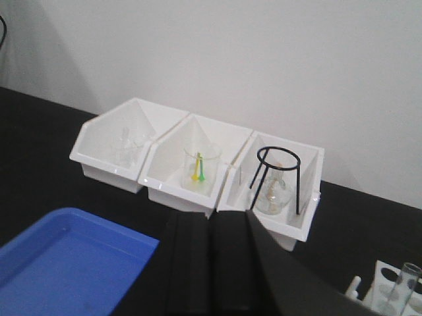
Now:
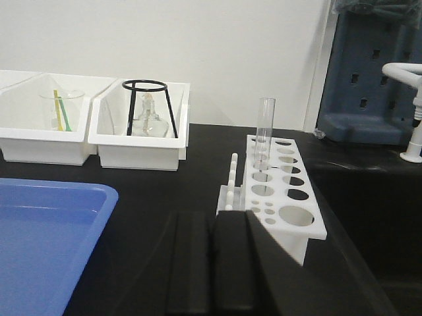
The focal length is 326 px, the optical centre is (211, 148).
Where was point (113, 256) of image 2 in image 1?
out of view
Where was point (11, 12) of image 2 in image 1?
[174, 53]
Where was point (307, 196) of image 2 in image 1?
out of view
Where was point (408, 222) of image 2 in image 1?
out of view
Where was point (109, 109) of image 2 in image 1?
[240, 173]
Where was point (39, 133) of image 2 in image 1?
[180, 192]
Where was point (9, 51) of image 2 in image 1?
[166, 84]
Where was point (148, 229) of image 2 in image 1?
out of view
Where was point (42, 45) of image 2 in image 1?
[193, 84]
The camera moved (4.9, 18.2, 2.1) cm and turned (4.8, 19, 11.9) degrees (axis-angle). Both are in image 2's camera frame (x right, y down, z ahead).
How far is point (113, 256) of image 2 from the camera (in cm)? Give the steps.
Match in image 1: out of view, so can't triangulate
Estimated depth ≈ 36.8 cm
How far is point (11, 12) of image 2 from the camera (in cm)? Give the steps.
Match in image 1: (174, 53)
Lens distortion: small
With the camera's turn undone = (174, 53) rotated by (-4.8, -19, -11.9) degrees = (40, 96)
Shift in y = 96 − 12 = 84 px
Pixels from centre = 96 − 148 = -52 px
Depth = (focal length × move down − pixels from centre × move ahead) ÷ shift = (326 × 18.2 − (-52) × 2.1) ÷ 84 = (5933.2 − (-109.2)) ÷ 84 = 6042.4 ÷ 84 = 71.9 cm
